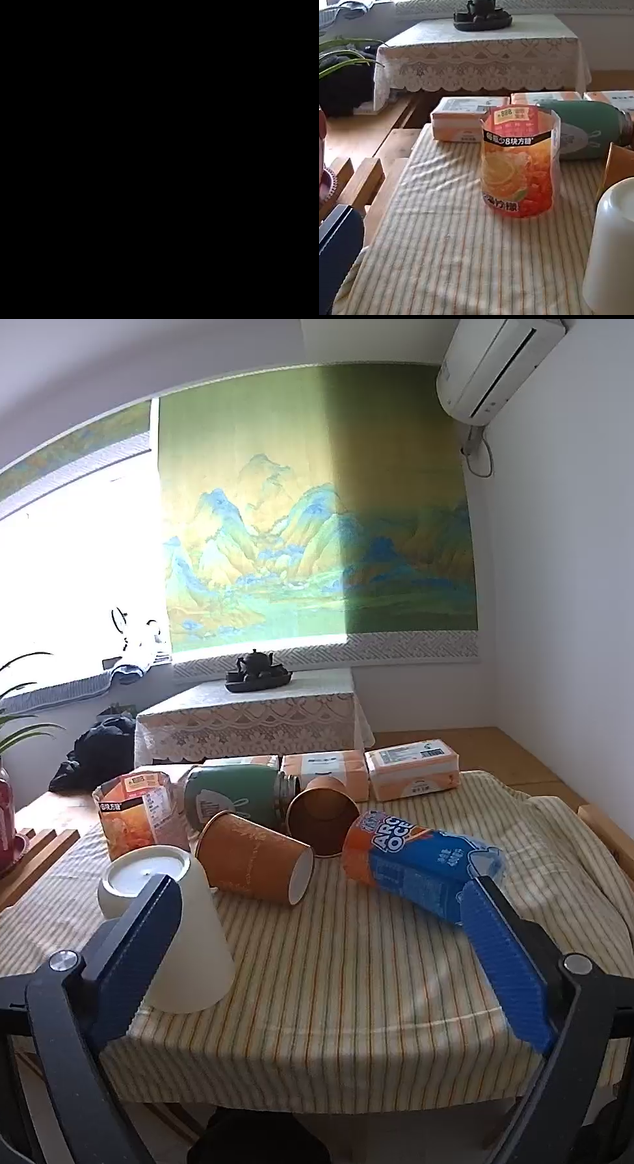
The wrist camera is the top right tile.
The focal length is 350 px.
Estimate the physical length of the orange snack pack at <518, 162> from the picture. [meters] Format: JSON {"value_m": 0.12}
Give an estimate of the distance between the striped tablecloth at <457, 279> and the orange snack pack at <518, 162>. [meters] Format: JSON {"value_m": 0.12}
The orange snack pack at <518, 162> width? [meters] Format: JSON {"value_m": 0.07}
If I'm looking through this camera, how far away is the striped tablecloth at <457, 279>? [meters] Format: JSON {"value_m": 0.27}
How far off is the orange snack pack at <518, 162> from whoever took this picture? [meters] Format: JSON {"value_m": 0.31}
